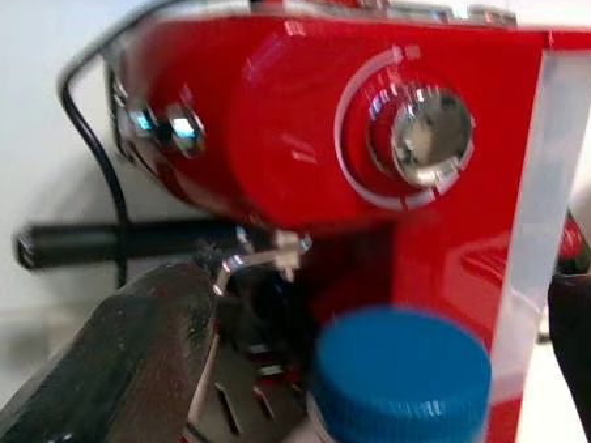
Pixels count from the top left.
Prompt: Of the two, the spot at pixel (419, 388) and the spot at pixel (557, 170), which is closest to the camera? Tell me briefly.
Response: The spot at pixel (419, 388), it seems.

Prompt: The spot at pixel (9, 196) is how far from the camera? Answer in a sentence.
Response: It's about 15.7in away.

Prompt: Seen from the camera, which is farther off, the blue cap near (399, 370) or the spot at pixel (94, 414)? Answer in a sentence.
Response: The blue cap near (399, 370) is farther.

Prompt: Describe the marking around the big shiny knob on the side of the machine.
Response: A pale, broken circular ring

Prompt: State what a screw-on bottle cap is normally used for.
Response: It is used to close a bottle so that its contents don't spill.

Prompt: What's the range from the camera to the spot at pixel (552, 319)? Tell me briefly.
Response: About 3.7in.

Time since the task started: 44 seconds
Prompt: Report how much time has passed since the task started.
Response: 44 seconds have passed since the task started.

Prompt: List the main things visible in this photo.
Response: A red machine with a silver knob, a black handle, a black cable, a blue ridged cap and dark gripper fingers are in view.

